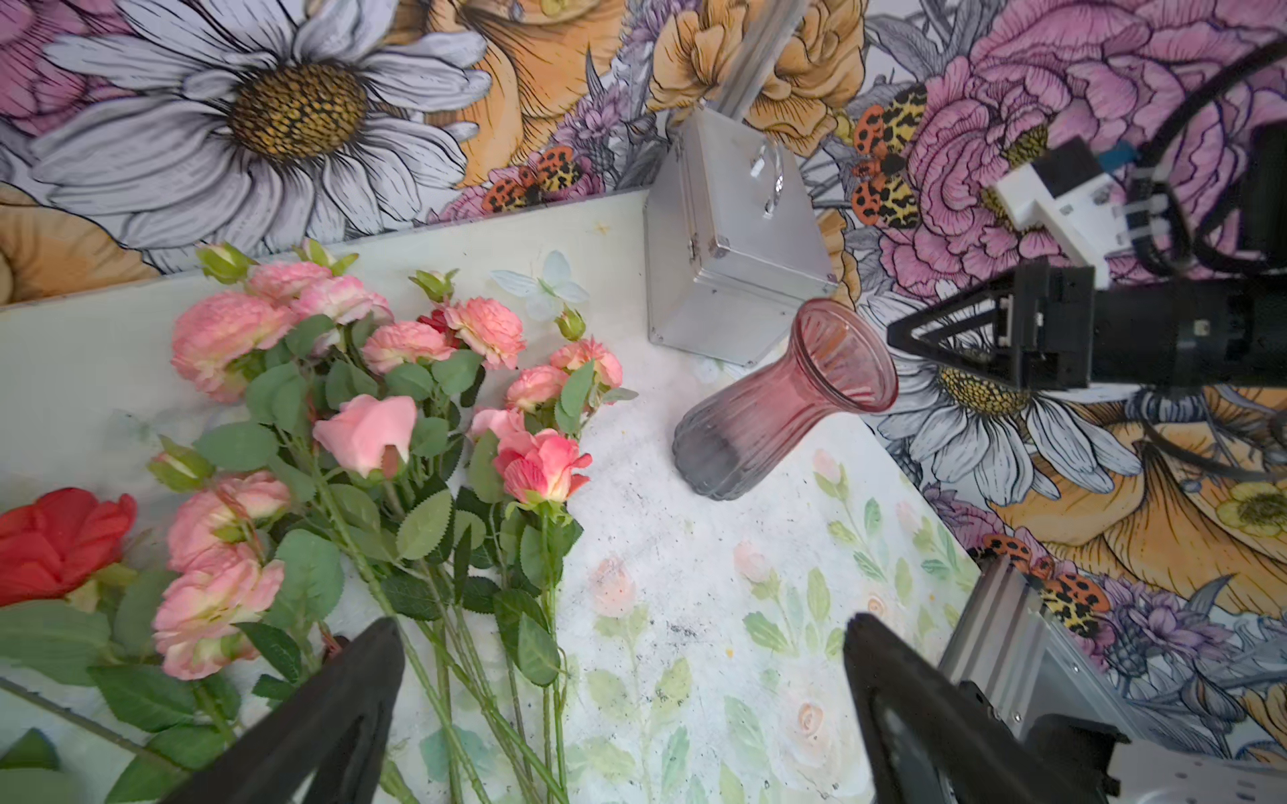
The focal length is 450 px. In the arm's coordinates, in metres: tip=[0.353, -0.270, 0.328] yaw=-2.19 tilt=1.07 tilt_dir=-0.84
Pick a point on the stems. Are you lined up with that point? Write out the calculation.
Stems: pixel (485, 701)
Spot straight below the gripper: (481, 677)
Gap right in the picture ≈ 0.003 m
Gap up in the picture ≈ -0.013 m
Picture right, in the arm's axes = (cos(yaw), sin(yaw)) = (cos(-2.19), sin(-2.19)) = (-0.580, -0.814)
Picture up, in the arm's axes = (-sin(yaw), cos(yaw)) = (0.814, -0.580)
Move = gap right × picture right + gap up × picture up = 0.003 × (-0.580, -0.814) + (-0.013) × (0.814, -0.580) = (-0.012, 0.005) m
New position = tip + move = (0.353, -0.270) + (-0.012, 0.005) = (0.341, -0.265) m
Length of the move = √((-0.012)² + 0.005²) = 0.013 m
Lined up (within 0.02 m)? 0.013 < 0.02, so yes
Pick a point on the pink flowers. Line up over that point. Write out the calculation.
Pink flowers: pixel (363, 433)
Spot straight below the gripper: (481, 677)
Gap right in the picture ≈ -0.106 m
Gap up in the picture ≈ 0.132 m
Picture right, in the arm's axes = (cos(yaw), sin(yaw)) = (cos(-2.19), sin(-2.19)) = (-0.580, -0.814)
Picture up, in the arm's axes = (-sin(yaw), cos(yaw)) = (0.814, -0.580)
Move = gap right × picture right + gap up × picture up = -0.106 × (-0.580, -0.814) + 0.132 × (0.814, -0.580) = (0.169, 0.010) m
New position = tip + move = (0.353, -0.270) + (0.169, 0.010) = (0.522, -0.260) m
Length of the move = √(0.169² + 0.010²) = 0.169 m
Lined up to begin with (within 0.02 m)? 0.169 ≥ 0.02, so no
